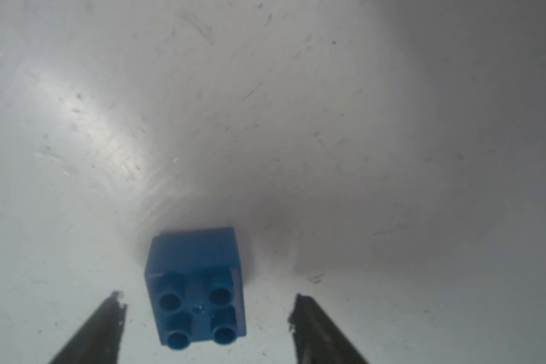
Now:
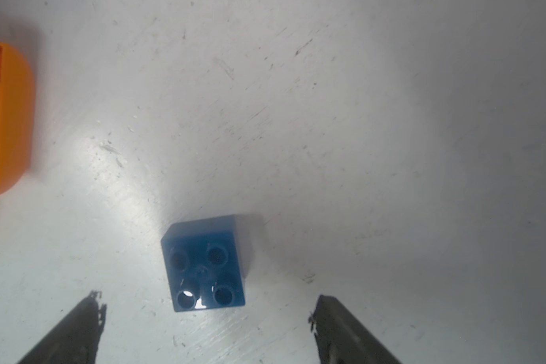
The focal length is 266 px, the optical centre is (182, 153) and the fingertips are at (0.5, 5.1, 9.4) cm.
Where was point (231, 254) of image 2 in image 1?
[235, 286]
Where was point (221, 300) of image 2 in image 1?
[222, 338]
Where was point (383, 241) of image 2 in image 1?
[407, 234]
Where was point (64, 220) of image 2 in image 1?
[15, 244]
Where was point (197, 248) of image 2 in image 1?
[192, 286]
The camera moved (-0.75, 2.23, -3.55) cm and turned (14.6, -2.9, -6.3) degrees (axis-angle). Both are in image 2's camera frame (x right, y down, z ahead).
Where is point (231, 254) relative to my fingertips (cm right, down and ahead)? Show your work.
Same point in image 1: (235, 286)
Lens distortion: small
With the camera's turn undone = (235, 286) rotated by (-14.6, 2.9, 6.3) degrees = (239, 395)
Disparity in y = 395 - 254 = 141 px
Pixels from centre = 395 - 153 = 242 px
Depth = (focal length * move down - pixels from centre * move ahead) / disparity = (266 * 2.23 - 242 * (-3.55)) / 141 = (593.18 - (-859.1)) / 141 = 1452.28 / 141 = 10.3 cm
Right of the camera ~ 1.9 cm
Down from the camera ~ 3.6 cm
Offset = (right, down, depth) - fingertips = (1.9, 3.6, 10.3) - (0.5, 5.1, 9.4) = (1.4, -1.5, 0.9) cm
Between the fingers? maybe
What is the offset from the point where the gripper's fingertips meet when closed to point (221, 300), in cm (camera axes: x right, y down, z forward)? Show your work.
Same point in image 1: (222, 338)
Lens distortion: small
With the camera's turn undone = (222, 338) rotated by (-14.6, 2.9, 6.3) degrees = (218, 471)
Disparity in y = 471 - 300 = 171 px
Pixels from centre = 471 - 153 = 318 px
Depth = (focal length * move down - pixels from centre * move ahead) / disparity = (266 * 2.23 - 318 * (-3.55)) / 171 = (593.18 - (-1128.9)) / 171 = 1722.08 / 171 = 10.1 cm
Right of the camera ~ 1.5 cm
Down from the camera ~ 5.2 cm
Offset = (right, down, depth) - fingertips = (1.5, 5.2, 10.1) - (0.5, 5.1, 9.4) = (1.0, 0.1, 0.7) cm
Between the fingers? maybe
